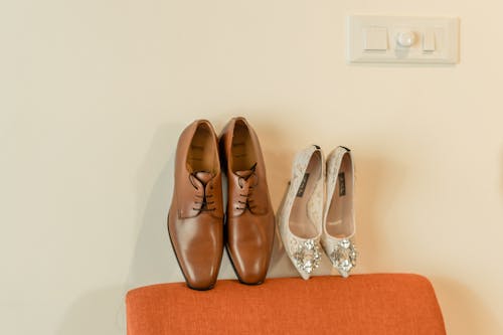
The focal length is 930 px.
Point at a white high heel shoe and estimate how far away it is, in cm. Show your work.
Pixel: (304, 211)
Opposite edges: (301, 276), (310, 146)
Size in pixels = √((310 − 301)² + (276 − 146)²) = 130 px
Real size ≈ 22.4 cm
Depth = focal length × real size ÷ size in pixels = 930 × 22.4 ÷ 130 = 160.2 cm
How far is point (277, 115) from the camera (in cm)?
163.8
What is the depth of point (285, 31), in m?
1.636
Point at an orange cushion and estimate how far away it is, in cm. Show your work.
Pixel: (289, 307)
Opposite edges: (129, 310), (437, 304)
Size in pixels = √((437 − 129)² + (310 − 304)²) = 308 px
Real size ≈ 50.9 cm
Depth = focal length × real size ÷ size in pixels = 930 × 50.9 ÷ 308 = 153.7 cm
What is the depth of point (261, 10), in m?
1.627
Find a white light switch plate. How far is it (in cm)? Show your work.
Pixel: (402, 39)
Opposite edges: (347, 37), (458, 40)
Size in pixels = √((458 − 347)² + (40 − 37)²) = 111 px
Real size ≈ 19.7 cm
Depth = focal length × real size ÷ size in pixels = 930 × 19.7 ÷ 111 = 165.1 cm
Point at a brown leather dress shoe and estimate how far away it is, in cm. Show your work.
Pixel: (198, 206)
Opposite edges: (198, 120), (198, 289)
Size in pixels = 289 − 120 = 169 px
Real size ≈ 27.8 cm
Depth = focal length × real size ÷ size in pixels = 930 × 27.8 ÷ 169 = 153.0 cm
